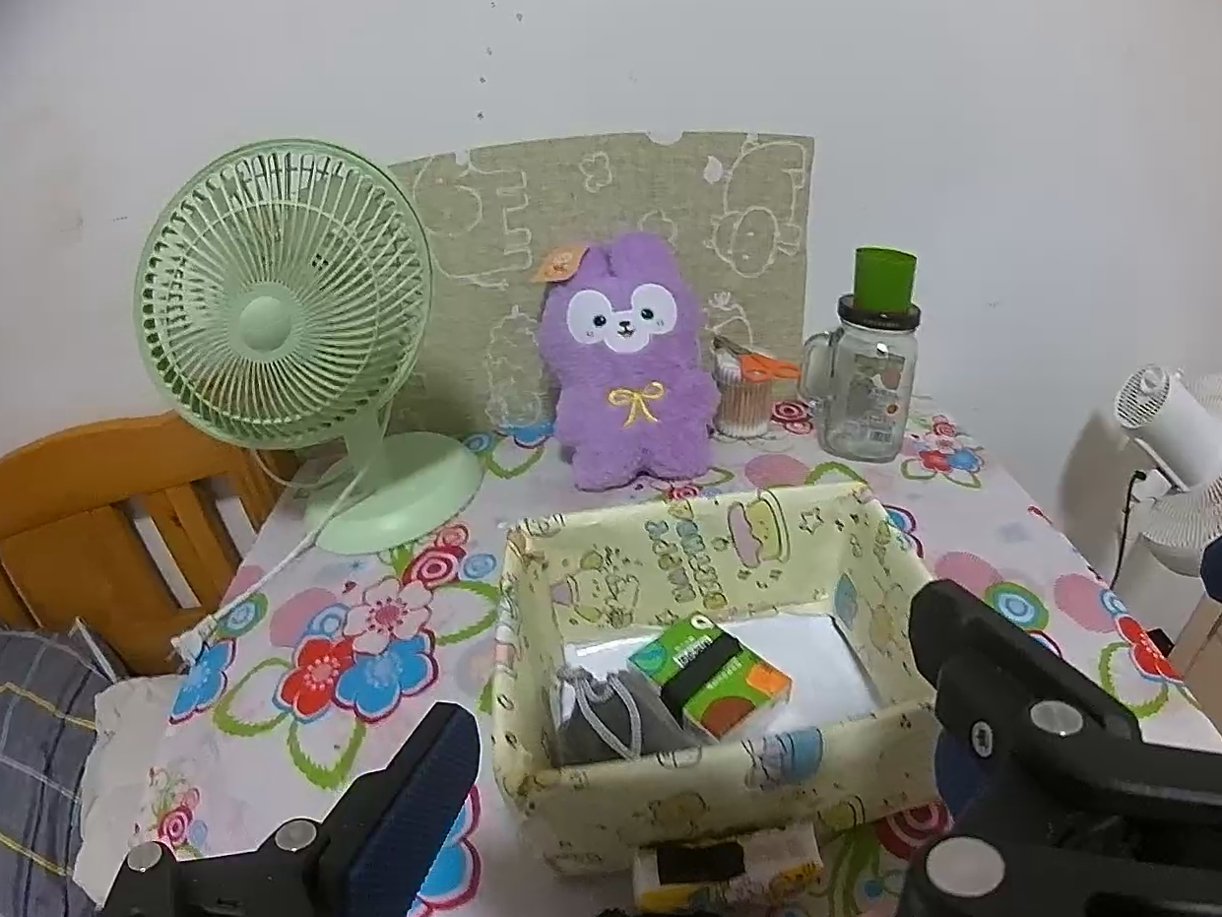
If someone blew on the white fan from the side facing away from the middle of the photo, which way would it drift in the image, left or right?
left

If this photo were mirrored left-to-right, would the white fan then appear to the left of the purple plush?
yes

